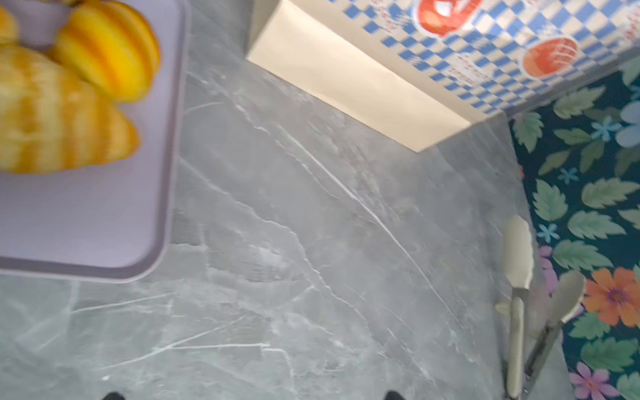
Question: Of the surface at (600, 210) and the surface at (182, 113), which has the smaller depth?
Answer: The surface at (182, 113)

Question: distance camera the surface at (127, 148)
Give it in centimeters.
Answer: Approx. 21.9 centimeters

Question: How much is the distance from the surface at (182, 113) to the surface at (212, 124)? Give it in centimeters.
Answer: Approx. 2.9 centimeters

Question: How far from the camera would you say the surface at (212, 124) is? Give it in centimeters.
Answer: Approx. 30.7 centimeters

